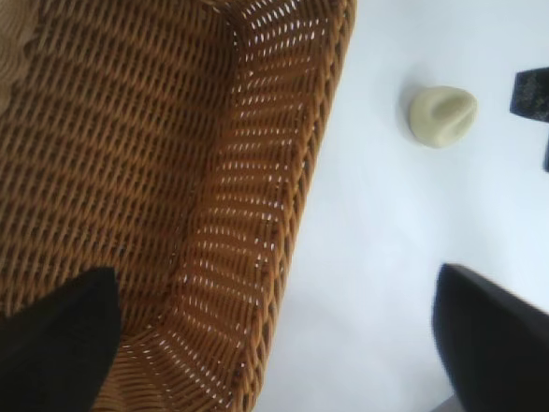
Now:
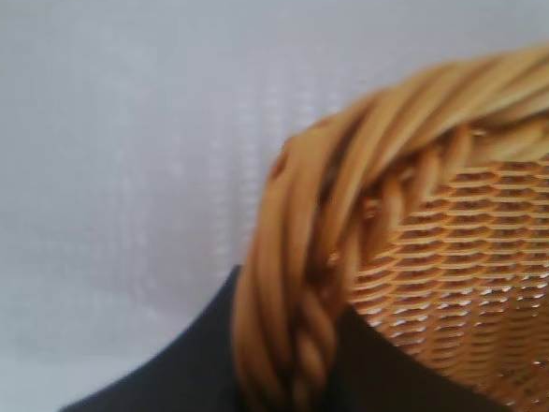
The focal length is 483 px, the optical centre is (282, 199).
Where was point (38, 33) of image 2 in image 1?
out of view
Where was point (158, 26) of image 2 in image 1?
out of view
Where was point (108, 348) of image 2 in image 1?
out of view
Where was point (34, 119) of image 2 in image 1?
out of view
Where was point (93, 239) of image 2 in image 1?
out of view
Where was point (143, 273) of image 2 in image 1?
out of view
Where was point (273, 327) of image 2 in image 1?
moved
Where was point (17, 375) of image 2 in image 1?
out of view
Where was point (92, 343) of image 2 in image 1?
out of view
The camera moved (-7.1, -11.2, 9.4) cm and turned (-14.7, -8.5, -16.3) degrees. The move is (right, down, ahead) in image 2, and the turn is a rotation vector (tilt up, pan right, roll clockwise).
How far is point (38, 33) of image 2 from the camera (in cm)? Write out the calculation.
Match in image 1: out of view, so can't triangulate
Estimated depth: about 15.0 cm
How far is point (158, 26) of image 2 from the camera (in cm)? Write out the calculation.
Match in image 1: out of view, so can't triangulate
Estimated depth: about 16.2 cm
